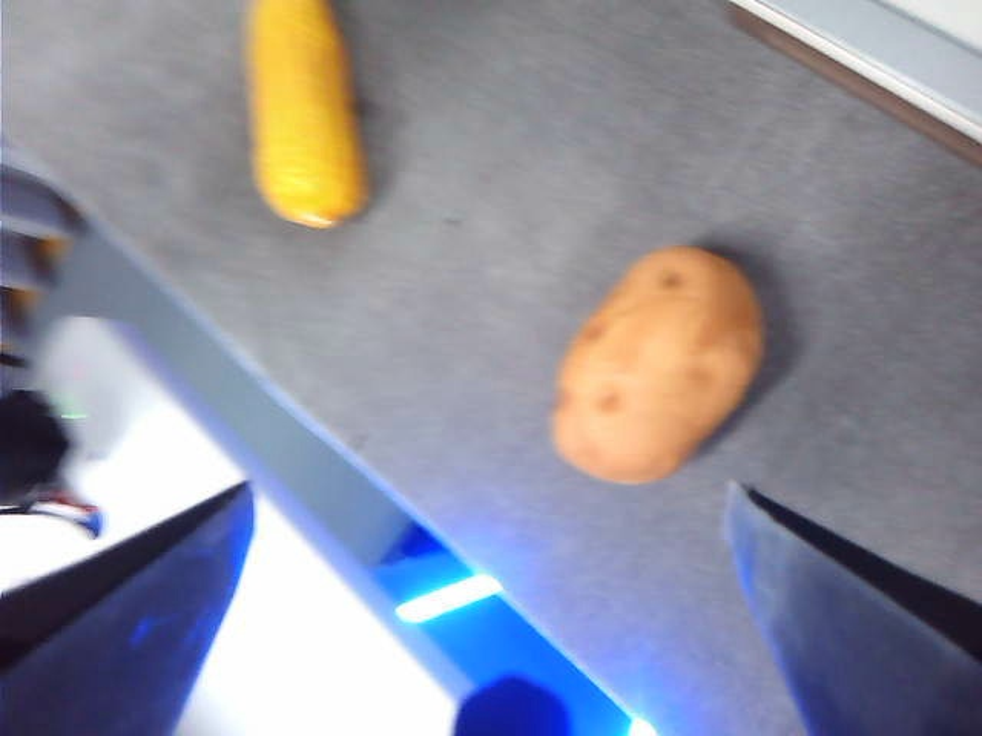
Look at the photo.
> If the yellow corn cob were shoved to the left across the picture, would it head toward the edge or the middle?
the edge
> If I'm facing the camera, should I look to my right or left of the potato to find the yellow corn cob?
right
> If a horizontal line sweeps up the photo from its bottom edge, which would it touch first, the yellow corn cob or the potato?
the potato
